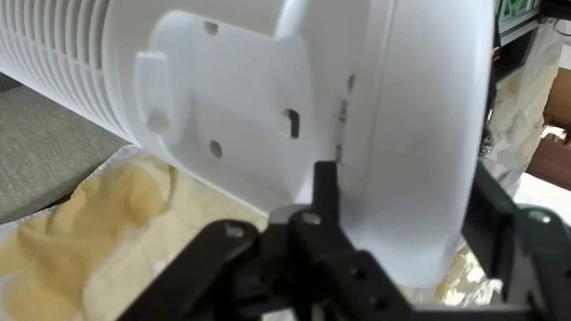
distance camera point (464, 1)
I need it in centimeters.
Answer: 12.3
distance camera point (13, 129)
I need it in centimeters.
Answer: 71.2
distance camera point (129, 206)
I need it in centimeters.
Answer: 60.8
